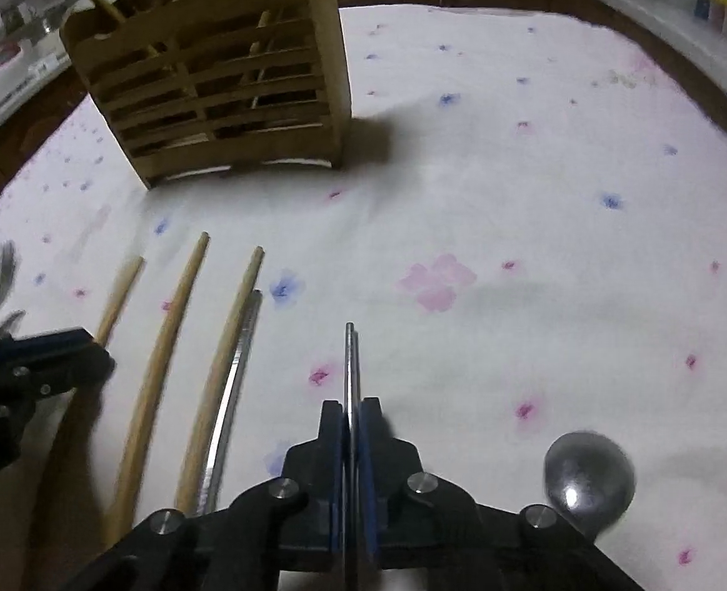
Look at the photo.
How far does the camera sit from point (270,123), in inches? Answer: Approximately 7.7 in
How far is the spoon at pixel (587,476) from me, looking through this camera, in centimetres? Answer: Approximately 10.1 cm
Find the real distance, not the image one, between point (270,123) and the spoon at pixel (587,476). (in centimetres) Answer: Approximately 22.0 cm
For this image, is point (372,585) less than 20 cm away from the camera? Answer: Yep
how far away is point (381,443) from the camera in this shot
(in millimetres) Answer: Approximately 88 mm
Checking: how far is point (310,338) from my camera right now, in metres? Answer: Approximately 0.146 m
